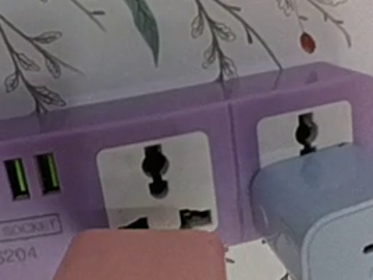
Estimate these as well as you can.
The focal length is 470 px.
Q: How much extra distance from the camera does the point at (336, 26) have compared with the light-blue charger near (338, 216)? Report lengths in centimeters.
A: Something like 6.4 cm.
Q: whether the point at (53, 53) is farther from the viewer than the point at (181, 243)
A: yes
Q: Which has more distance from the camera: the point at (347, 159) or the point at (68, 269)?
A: The point at (347, 159) is the more distant one.
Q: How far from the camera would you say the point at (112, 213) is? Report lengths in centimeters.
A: Somewhere near 14.3 cm.
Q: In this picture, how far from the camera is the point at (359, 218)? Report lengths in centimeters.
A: Its depth is about 11.2 cm.
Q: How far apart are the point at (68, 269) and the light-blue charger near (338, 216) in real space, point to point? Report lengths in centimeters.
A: roughly 6.4 cm
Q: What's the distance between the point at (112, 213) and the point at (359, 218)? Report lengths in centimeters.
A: approx 7.2 cm
